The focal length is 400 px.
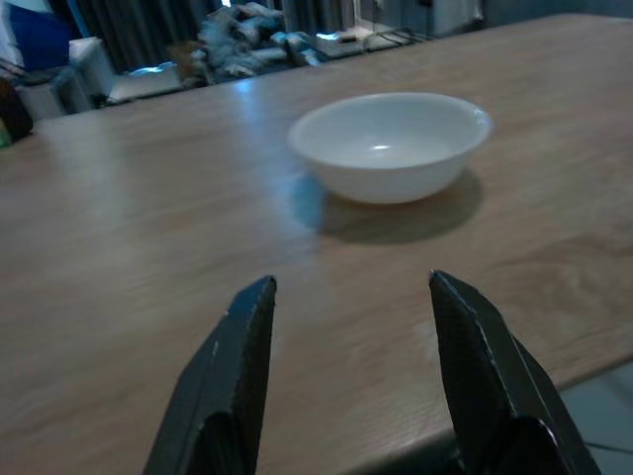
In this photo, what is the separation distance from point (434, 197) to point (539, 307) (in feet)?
0.38

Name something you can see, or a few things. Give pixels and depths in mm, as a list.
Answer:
- bowl (391,143): 355 mm

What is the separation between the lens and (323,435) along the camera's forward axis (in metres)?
0.16

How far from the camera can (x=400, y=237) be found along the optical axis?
0.26 metres

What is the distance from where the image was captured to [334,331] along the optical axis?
205 millimetres

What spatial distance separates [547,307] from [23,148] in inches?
23.89

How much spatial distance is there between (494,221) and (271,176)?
0.606 ft

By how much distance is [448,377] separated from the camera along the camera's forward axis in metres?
0.09

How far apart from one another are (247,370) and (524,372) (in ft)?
0.16

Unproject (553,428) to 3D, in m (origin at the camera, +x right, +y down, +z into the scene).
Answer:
(0.037, 0.030, 0.065)

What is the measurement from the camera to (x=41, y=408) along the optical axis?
0.624ft

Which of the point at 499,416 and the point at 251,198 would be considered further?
the point at 251,198

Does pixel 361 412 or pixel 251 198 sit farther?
pixel 251 198

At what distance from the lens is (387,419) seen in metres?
0.16

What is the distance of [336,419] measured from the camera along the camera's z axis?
16.5 centimetres

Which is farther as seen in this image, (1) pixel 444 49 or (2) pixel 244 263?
(1) pixel 444 49

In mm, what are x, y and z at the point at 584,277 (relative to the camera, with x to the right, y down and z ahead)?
(136, 21, 212)

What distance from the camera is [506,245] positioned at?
240 millimetres
